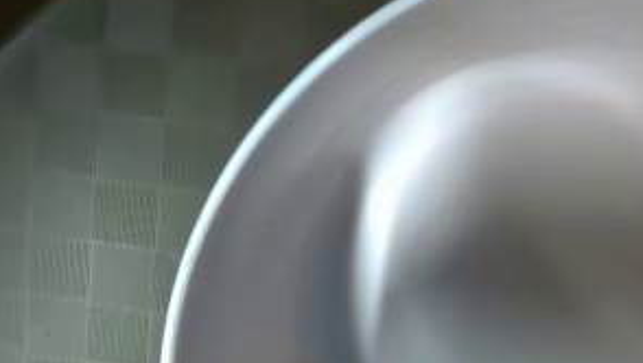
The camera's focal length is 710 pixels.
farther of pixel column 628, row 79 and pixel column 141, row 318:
pixel column 141, row 318
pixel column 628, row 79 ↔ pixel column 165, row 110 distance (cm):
8.0
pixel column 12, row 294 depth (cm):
14.1
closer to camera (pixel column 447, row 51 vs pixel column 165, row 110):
pixel column 447, row 51
